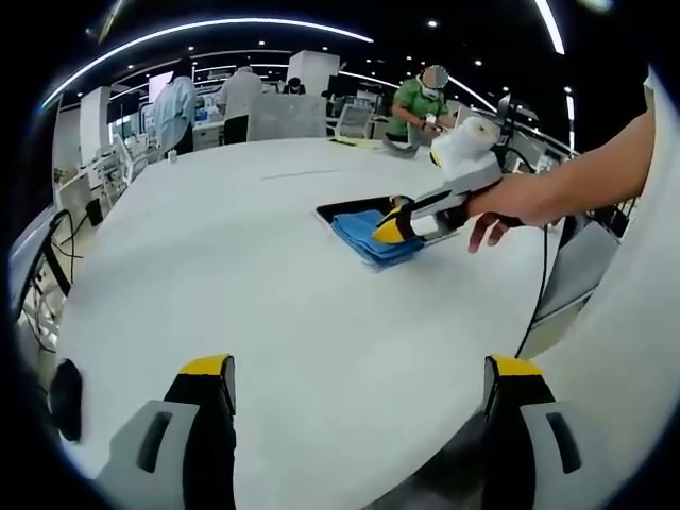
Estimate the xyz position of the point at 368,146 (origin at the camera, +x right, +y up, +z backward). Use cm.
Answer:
(8.6, 59.0, -106.4)

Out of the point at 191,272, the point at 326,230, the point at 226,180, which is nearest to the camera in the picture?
the point at 191,272

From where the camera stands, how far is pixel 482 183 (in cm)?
20.3

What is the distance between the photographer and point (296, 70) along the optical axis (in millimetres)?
4090

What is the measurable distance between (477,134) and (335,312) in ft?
0.774

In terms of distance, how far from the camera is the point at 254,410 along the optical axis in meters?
0.135

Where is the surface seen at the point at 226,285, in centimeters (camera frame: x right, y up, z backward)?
(-14.4, -3.0, -23.1)

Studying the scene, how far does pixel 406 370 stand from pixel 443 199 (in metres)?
0.191

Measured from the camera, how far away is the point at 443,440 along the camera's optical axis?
12.8 centimetres

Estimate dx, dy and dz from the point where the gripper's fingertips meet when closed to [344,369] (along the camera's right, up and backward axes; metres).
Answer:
(-0.003, -0.044, -0.054)

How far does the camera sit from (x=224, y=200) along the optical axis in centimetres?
39.7

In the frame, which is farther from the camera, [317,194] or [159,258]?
[317,194]

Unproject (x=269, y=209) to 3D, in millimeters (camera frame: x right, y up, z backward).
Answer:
(-148, 90, -381)

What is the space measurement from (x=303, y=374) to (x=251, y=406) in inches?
2.11

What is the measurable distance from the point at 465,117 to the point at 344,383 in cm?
145.6

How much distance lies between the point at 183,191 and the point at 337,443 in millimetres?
592

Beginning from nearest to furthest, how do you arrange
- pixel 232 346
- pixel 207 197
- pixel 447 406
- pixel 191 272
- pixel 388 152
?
pixel 447 406
pixel 232 346
pixel 191 272
pixel 207 197
pixel 388 152

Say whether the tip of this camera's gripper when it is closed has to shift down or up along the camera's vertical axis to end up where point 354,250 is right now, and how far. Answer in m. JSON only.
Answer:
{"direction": "up", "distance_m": 0.064}

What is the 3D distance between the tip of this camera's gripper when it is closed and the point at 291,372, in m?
0.079

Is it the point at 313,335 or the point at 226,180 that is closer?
the point at 313,335

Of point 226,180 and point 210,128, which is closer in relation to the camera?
point 226,180

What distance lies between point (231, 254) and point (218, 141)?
2901 mm

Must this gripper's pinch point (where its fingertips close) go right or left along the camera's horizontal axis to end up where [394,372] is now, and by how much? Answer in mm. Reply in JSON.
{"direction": "right", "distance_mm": 41}

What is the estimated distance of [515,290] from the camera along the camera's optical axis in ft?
0.957

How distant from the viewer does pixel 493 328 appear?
0.229 m

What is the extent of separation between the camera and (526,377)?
0.067 metres

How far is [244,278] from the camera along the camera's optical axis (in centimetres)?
24.4
